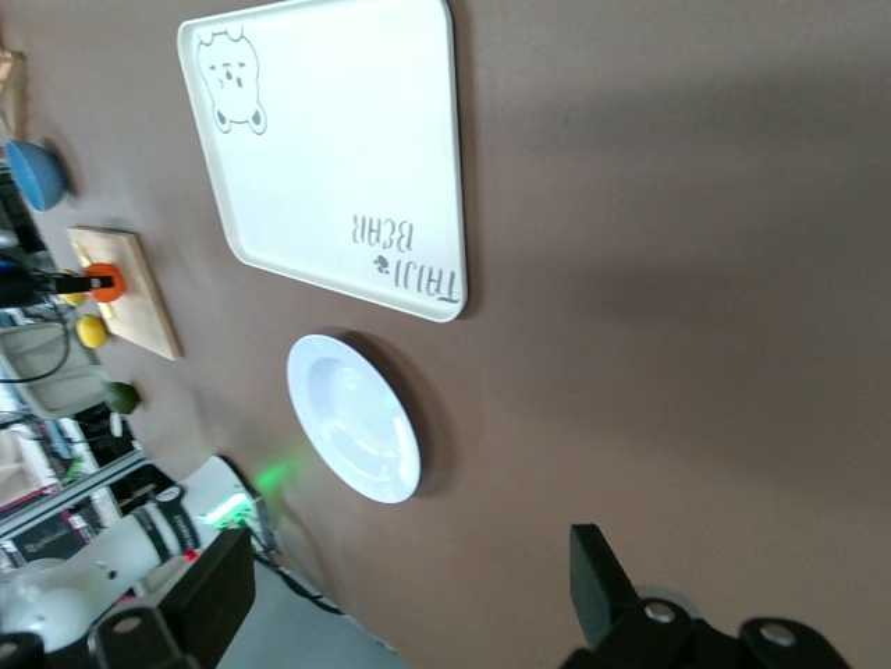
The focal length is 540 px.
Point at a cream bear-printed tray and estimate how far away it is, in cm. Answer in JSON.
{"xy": [323, 98], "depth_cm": 48.1}
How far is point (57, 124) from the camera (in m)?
0.949
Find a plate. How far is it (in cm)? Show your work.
Location: (354, 418)
Endpoints: (298, 342), (408, 496)
Size in the image = √((408 − 298)² + (496 − 342)²) = 189 px
Actual size ≈ 21.6 cm
Distance = focal length × actual size / size in the image = 540 × 21.6 / 189 = 61.7 cm
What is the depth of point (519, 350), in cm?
45.6
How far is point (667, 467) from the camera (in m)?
0.405
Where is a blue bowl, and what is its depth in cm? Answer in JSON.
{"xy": [38, 174], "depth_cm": 98.7}
